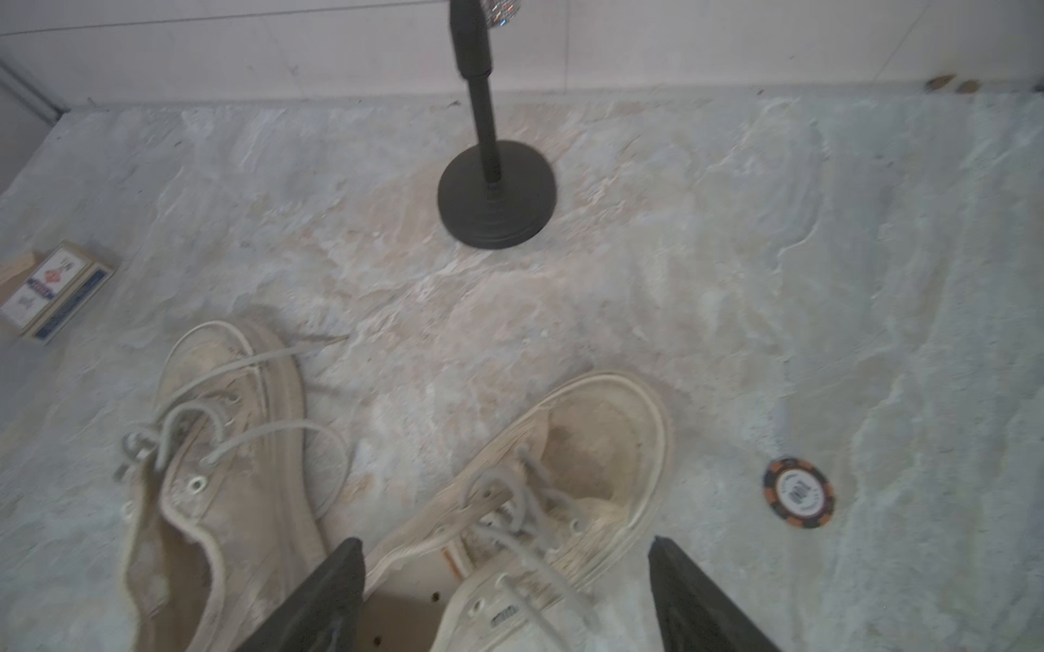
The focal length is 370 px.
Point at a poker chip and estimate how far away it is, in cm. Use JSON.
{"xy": [799, 492], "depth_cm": 23.8}
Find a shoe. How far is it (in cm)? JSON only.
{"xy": [541, 512], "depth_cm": 20.3}
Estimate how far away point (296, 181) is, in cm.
40.3
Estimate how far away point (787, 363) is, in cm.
26.9
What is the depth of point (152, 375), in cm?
34.0
